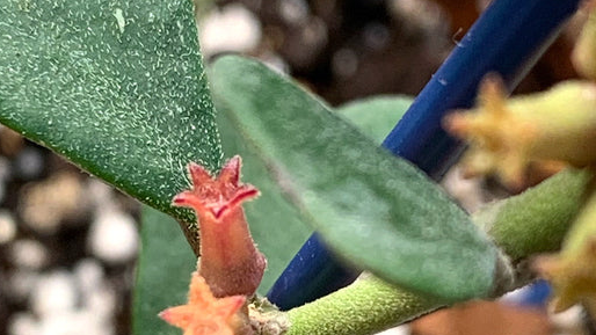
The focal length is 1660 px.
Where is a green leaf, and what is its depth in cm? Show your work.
Position in the image: (355, 187)
Endpoints: (211, 66), (485, 293)
Apparent size = √((485 − 211)² + (293 − 66)²) = 356 px
Real size ≈ 2.0 cm
Distance = focal length × real size ÷ apparent size = 1660 × 2.0 ÷ 356 = 9.3 cm
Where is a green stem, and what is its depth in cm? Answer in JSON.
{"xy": [400, 305], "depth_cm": 10.7}
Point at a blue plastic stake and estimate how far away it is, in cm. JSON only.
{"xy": [460, 82], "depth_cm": 11.9}
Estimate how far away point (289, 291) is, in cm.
12.2
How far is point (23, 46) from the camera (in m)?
0.114
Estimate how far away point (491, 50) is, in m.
0.117
